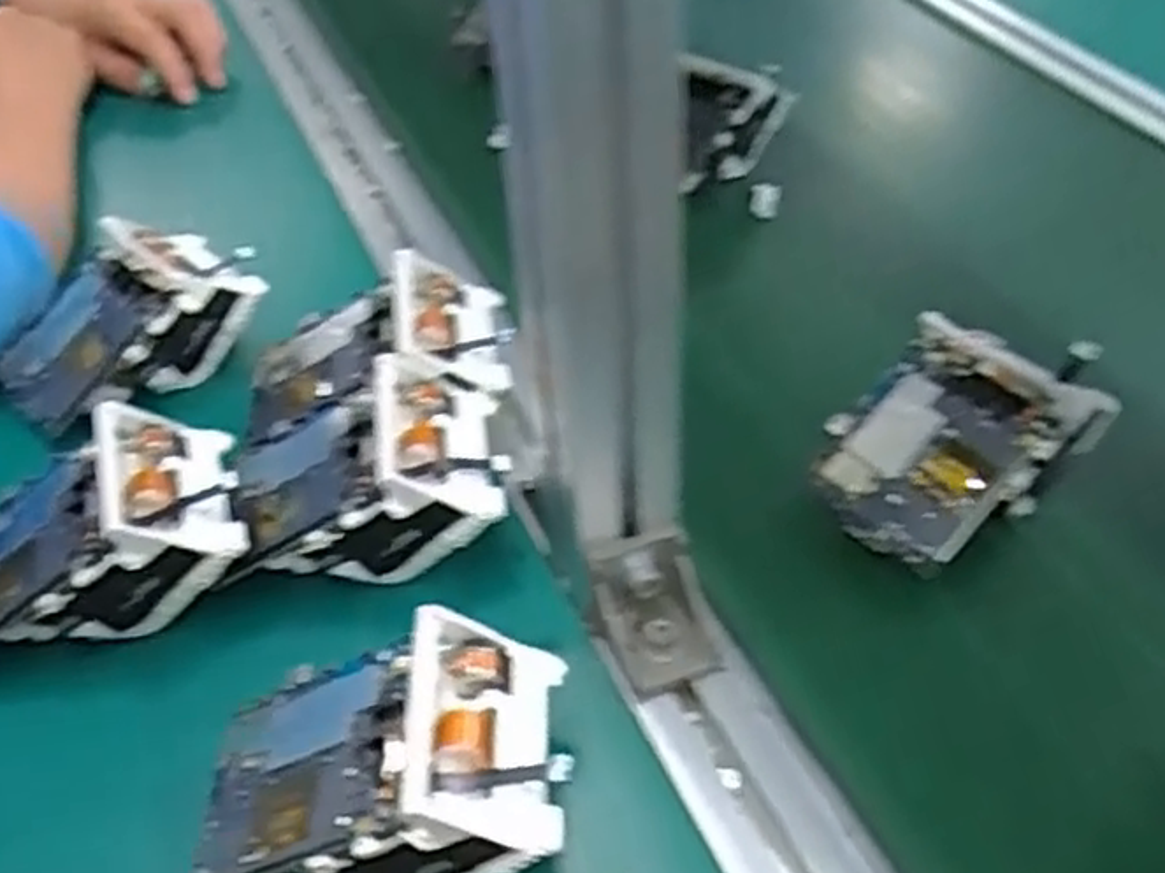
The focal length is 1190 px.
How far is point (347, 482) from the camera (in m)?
0.45
